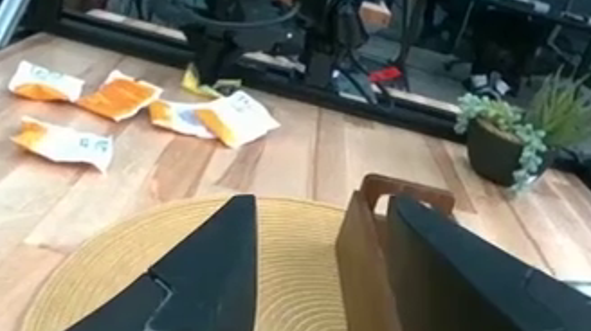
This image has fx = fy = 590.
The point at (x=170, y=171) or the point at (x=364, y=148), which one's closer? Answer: the point at (x=170, y=171)
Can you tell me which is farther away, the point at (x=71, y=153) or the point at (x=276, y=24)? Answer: the point at (x=276, y=24)
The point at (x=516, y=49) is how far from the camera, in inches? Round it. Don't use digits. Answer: one hundred seventy-one inches
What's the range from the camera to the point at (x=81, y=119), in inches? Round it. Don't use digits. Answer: twenty-one inches
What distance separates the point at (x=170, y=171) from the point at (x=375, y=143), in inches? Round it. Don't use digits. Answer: eleven inches
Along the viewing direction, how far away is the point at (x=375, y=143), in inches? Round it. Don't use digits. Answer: twenty-seven inches
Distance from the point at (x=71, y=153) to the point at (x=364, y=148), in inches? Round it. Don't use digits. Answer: thirteen inches
